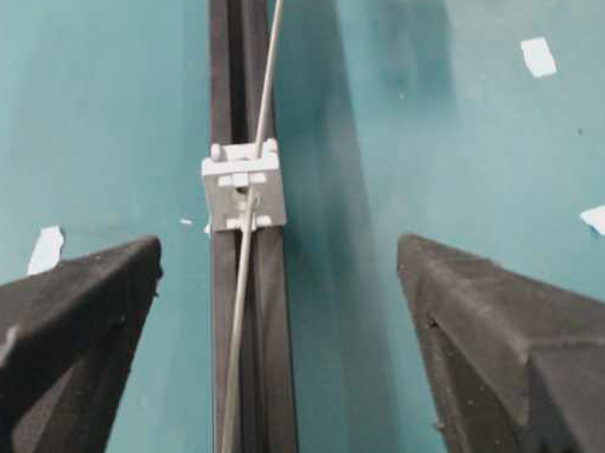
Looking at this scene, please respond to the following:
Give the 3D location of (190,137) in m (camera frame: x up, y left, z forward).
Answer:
(0.032, 0.040, 0.279)

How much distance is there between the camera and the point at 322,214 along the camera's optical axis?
0.26 metres

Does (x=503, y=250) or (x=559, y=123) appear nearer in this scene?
(x=503, y=250)

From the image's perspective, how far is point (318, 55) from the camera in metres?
0.30

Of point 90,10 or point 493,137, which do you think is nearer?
point 493,137

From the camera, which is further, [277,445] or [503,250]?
[503,250]

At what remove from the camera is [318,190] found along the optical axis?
26.5 cm

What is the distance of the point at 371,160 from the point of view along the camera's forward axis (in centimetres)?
27.1

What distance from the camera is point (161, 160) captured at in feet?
0.90

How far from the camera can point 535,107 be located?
281 mm

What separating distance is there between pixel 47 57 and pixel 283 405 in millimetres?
186

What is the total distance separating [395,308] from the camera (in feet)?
0.79

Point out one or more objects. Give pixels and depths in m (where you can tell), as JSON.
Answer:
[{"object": "wire", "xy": [238, 333]}, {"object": "fitting", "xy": [247, 186], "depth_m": 0.196}]

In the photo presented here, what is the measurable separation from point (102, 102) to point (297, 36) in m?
0.08

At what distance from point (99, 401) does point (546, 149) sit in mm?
197

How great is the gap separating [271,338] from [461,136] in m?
0.12

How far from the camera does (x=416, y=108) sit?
28.3cm

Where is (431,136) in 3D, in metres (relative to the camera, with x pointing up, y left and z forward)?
(0.032, -0.045, 0.276)
